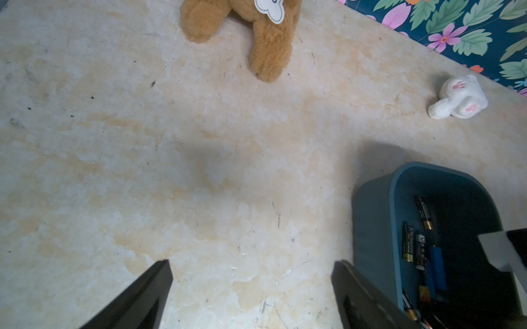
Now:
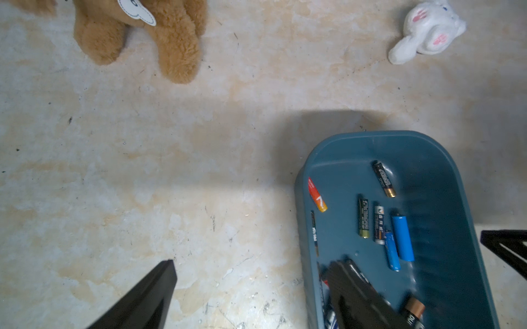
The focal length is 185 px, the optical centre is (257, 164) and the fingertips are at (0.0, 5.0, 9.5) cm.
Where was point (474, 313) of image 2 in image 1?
out of view
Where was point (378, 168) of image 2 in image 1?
[421, 201]
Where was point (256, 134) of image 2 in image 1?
[323, 145]
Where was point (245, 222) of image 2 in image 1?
[307, 226]
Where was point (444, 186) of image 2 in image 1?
[484, 227]
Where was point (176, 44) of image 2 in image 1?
[278, 45]
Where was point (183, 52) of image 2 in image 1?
[281, 54]
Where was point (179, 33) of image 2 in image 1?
[285, 37]
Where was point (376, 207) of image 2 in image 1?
[419, 236]
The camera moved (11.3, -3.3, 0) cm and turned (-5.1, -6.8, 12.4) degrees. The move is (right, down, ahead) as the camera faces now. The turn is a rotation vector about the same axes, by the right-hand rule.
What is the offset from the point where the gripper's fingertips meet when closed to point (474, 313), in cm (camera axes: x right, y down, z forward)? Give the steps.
Match in image 1: out of view, so can't triangulate
Depth ≈ 17.2 cm
Right of the camera ≈ 20.4 cm
Down from the camera ≈ 13.0 cm
Offset = (right, down, depth) - fingertips = (20.4, 13.0, 17.2) - (0.0, 5.0, 9.5) = (20.4, 8.0, 7.7) cm
Between the fingers? no
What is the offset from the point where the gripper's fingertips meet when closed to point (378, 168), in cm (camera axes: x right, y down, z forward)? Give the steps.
Match in image 1: (421, 201)
Lens distortion: small
Without the rotation = (421, 201) rotated by (5.1, 6.8, -12.4) degrees = (467, 145)
Parallax in x = 467 - 378 = 89 px
Pixels from centre = 467 - 257 = 210 px
Depth = (focal length * move right - pixels from centre * move ahead) / parallax = (185 * 11.3 - 210 * 0) / 89 = (2090.5 - 0) / 89 = 2090.5 / 89 = 23.5 cm
Right of the camera = (x - centre x) * depth / focal length = (378 - 257) * 23.5 / 185 = 15.4 cm
Down from the camera = (y - centre y) * depth / focal length = (168 - 164) * 23.5 / 185 = 0.5 cm
Offset = (right, down, depth) - fingertips = (15.4, 0.5, 23.5) - (0.0, 5.0, 9.5) = (15.4, -4.5, 14.0) cm
Between the fingers? no
